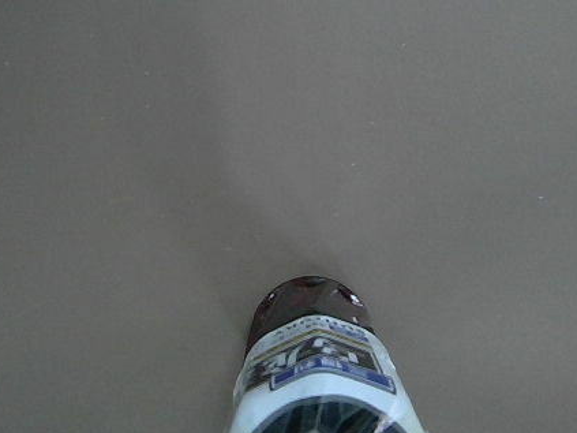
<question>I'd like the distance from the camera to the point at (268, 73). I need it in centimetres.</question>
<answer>The depth is 34.0cm.</answer>
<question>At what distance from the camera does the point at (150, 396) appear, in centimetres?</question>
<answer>Maybe 35.0cm.</answer>
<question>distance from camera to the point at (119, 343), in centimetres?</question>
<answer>It's 34.8cm away.</answer>
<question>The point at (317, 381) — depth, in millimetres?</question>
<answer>Roughly 186mm.</answer>
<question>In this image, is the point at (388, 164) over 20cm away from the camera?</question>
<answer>Yes.</answer>
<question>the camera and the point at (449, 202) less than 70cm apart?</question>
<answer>Yes.</answer>
